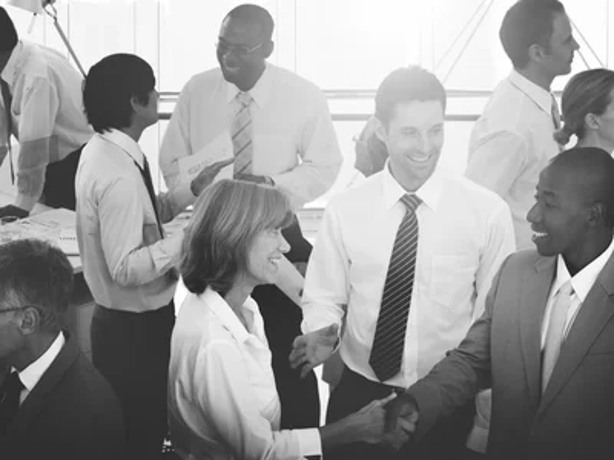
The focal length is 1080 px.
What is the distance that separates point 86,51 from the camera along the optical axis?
10795 mm

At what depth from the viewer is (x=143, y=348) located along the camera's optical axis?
11.4ft

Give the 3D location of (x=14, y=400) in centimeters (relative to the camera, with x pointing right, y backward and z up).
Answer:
(-62, -227, -36)

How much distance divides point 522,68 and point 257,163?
1059 mm

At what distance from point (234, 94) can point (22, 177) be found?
1.46 metres

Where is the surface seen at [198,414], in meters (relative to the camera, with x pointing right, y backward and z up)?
(-0.23, -2.29, -0.39)

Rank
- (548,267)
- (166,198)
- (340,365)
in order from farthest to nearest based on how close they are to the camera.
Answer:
(166,198), (340,365), (548,267)

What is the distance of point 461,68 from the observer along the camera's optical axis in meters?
11.5

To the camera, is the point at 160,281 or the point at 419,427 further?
the point at 160,281

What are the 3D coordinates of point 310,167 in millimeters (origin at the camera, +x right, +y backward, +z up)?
(14, -3998, 230)

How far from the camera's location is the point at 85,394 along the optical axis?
7.09 ft

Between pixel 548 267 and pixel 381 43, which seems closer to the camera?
pixel 548 267

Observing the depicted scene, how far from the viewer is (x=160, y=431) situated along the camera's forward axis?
11.5 ft

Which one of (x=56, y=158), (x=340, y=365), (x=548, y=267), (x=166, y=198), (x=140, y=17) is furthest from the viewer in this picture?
(x=140, y=17)

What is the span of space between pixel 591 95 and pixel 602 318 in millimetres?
1289

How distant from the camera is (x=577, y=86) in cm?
329

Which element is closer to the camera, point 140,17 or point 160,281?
point 160,281

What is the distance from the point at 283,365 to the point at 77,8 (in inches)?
301

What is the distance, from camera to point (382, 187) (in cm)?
275

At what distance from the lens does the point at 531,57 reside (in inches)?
137

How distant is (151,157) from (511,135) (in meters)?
7.52

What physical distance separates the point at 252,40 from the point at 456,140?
5747 mm

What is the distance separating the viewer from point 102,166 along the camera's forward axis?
325cm
